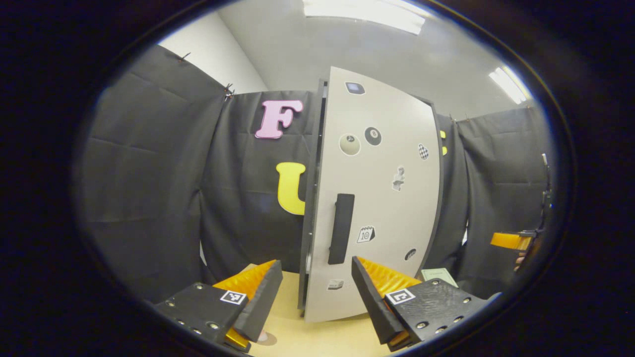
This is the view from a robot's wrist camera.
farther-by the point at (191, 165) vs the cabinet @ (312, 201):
358 millimeters.
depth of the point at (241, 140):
885 millimeters.
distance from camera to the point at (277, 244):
812 millimeters.
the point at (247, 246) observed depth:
811 millimeters.
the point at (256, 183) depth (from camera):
836 millimeters.
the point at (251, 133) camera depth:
896 millimeters.
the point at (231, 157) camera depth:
857 millimeters.
